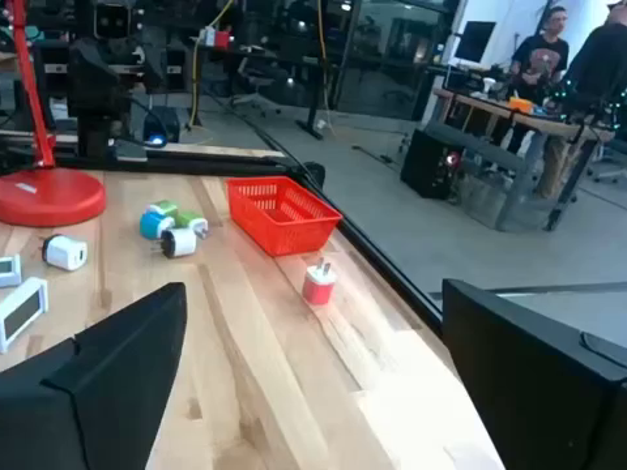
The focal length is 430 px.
Relative to the gripper, the white charger near x=64, y=250 is on the left.
From the end effector fingertips to the red charger near x=319, y=281 it is 0.37 m.
Seen from the camera, the white charger near x=64, y=250 lies at a depth of 0.45 m.
